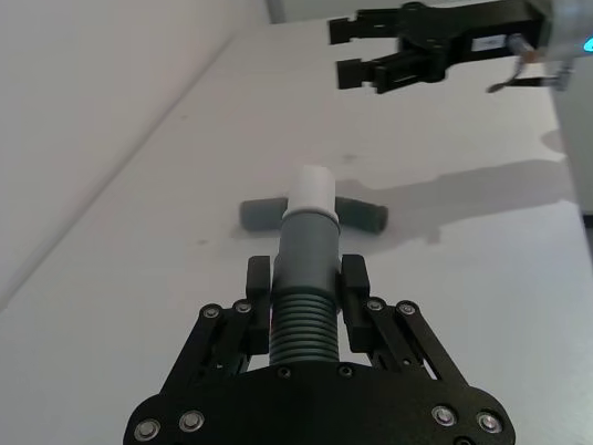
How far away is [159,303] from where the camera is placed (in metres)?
0.349

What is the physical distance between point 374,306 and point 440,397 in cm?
4.9

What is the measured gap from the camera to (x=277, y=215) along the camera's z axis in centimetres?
37.4

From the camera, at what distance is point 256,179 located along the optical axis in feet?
1.507

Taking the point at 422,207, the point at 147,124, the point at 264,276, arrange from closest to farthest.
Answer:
the point at 264,276 → the point at 422,207 → the point at 147,124

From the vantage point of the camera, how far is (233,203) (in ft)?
1.436

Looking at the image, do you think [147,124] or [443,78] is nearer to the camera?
[443,78]

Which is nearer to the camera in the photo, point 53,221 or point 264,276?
point 264,276

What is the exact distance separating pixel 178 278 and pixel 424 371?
0.907 ft

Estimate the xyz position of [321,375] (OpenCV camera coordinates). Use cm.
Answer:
(0.7, 4.1, 11.5)

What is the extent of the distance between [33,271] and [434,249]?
35.3cm

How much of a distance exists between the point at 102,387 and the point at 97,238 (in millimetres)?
174

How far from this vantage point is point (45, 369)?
0.308 m

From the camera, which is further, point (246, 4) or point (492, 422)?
point (246, 4)

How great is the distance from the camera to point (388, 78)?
0.983 ft

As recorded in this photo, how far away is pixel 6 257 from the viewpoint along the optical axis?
0.382m

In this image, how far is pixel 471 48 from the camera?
0.313 metres

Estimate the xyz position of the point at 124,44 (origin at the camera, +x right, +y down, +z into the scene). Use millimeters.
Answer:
(-208, -215, 521)

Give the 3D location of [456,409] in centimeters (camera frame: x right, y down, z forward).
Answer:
(3.9, 4.6, 10.6)

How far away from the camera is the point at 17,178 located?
38.8cm

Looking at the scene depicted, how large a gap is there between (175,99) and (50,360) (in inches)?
16.86

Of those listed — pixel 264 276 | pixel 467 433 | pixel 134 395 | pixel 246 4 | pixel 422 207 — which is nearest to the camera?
pixel 467 433
